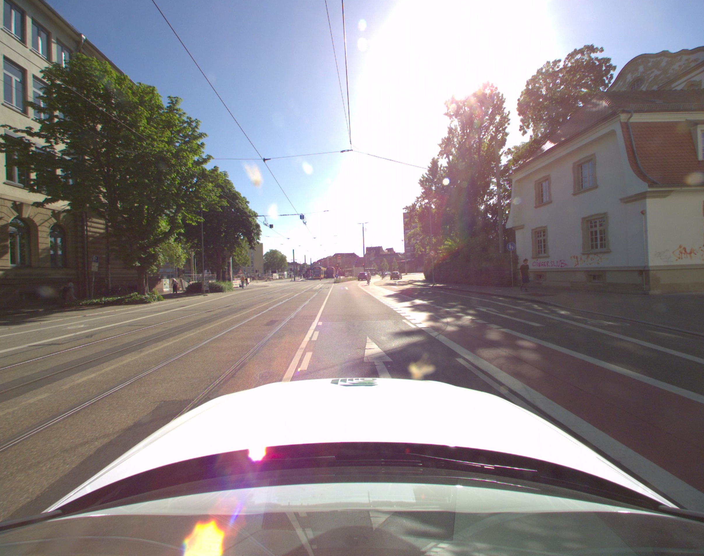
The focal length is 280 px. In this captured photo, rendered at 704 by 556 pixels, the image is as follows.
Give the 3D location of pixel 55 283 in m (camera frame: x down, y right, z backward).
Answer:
(0.33, -19.53, -18.40)

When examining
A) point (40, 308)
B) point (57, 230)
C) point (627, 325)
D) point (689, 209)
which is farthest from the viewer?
point (57, 230)

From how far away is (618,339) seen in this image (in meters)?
6.03

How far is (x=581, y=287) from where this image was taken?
50.0ft

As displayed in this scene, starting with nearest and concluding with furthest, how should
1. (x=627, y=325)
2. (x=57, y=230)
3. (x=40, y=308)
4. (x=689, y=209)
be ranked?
(x=627, y=325) < (x=689, y=209) < (x=40, y=308) < (x=57, y=230)

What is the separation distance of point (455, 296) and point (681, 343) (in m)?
11.3

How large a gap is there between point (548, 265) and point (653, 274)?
5.90 metres

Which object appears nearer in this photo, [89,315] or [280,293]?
[89,315]

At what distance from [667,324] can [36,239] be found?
3001cm

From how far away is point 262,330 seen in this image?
7.86 metres

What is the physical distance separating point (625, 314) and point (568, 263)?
8.38 metres

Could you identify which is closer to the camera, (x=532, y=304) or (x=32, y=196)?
(x=532, y=304)

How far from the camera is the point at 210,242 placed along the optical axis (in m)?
31.4

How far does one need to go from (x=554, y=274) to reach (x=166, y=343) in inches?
775

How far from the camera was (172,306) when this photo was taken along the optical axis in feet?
53.7

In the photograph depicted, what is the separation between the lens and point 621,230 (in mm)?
13070

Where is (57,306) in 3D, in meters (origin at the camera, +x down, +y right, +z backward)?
(1.75, -18.61, -17.67)

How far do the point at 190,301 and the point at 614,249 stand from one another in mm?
25313

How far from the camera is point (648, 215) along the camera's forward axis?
1192cm

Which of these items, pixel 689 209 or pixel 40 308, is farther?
pixel 40 308

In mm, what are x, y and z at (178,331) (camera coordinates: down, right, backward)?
(1537, -5110, -8270)

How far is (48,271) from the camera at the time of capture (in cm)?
1812

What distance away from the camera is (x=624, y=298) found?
11.6 metres
